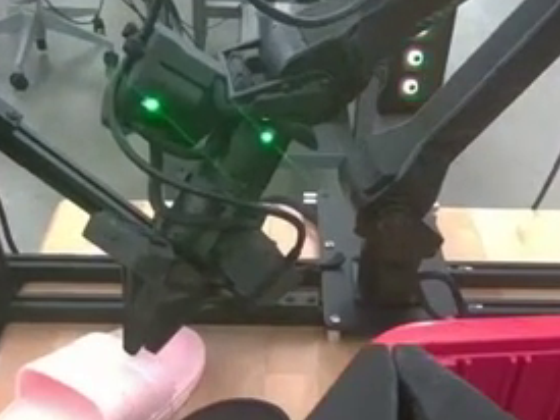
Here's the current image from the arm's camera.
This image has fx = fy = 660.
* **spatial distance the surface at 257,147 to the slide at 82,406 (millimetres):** 232
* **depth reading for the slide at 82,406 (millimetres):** 495
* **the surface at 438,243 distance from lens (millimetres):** 561
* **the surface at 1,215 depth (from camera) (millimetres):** 647
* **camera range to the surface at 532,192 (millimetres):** 2302
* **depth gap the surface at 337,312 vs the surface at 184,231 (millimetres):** 95
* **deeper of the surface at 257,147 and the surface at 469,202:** surface at 469,202
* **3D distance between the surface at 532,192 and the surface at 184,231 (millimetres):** 2048
